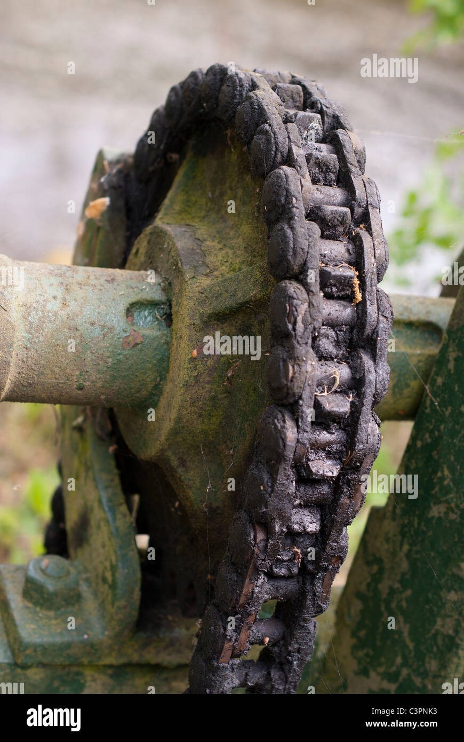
Q: depth from camera for the rusty chain seen at [298, 363]
In inches, please. Number only.
A: 25.8
